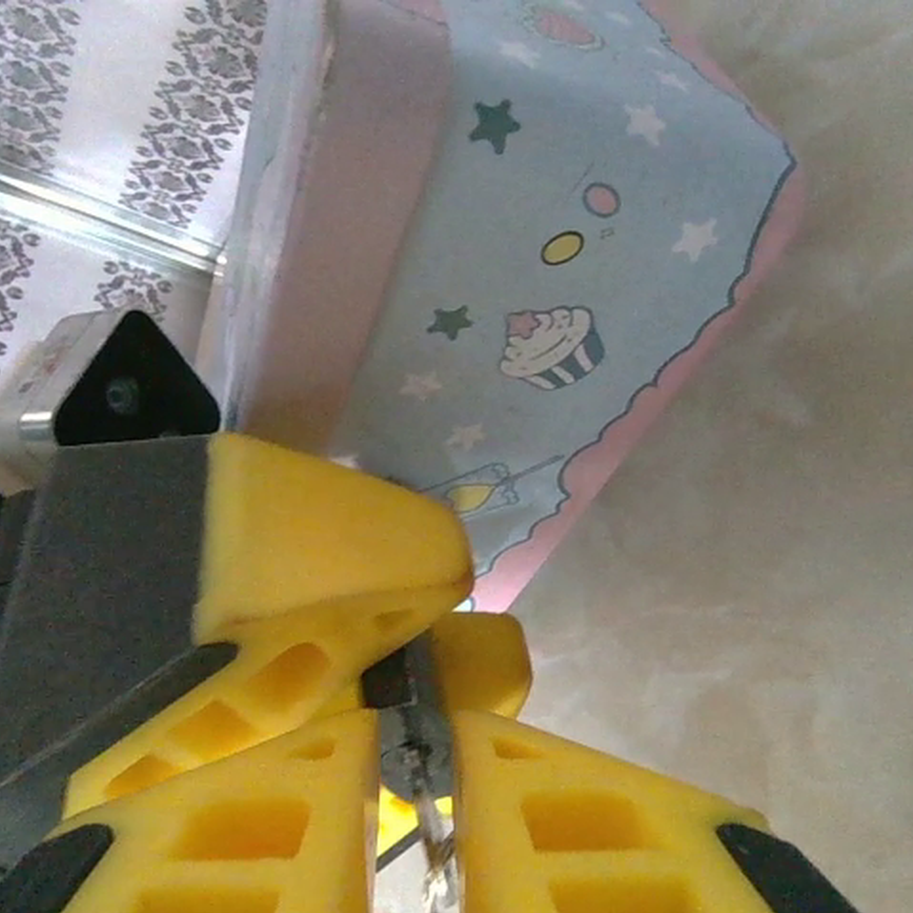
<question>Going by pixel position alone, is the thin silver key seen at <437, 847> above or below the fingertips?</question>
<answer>below</answer>
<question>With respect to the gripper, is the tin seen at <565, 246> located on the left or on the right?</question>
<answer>right</answer>
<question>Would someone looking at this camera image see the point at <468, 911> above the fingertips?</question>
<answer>nope</answer>
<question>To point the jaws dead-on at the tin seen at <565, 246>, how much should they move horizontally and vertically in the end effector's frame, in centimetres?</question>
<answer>right by 2.1 centimetres and up by 5.4 centimetres</answer>
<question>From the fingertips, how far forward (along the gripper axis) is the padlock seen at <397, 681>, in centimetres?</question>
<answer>1.0 centimetres</answer>
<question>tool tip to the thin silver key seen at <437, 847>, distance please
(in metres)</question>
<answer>0.014 metres</answer>
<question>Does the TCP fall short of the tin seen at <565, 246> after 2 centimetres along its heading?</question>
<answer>yep</answer>
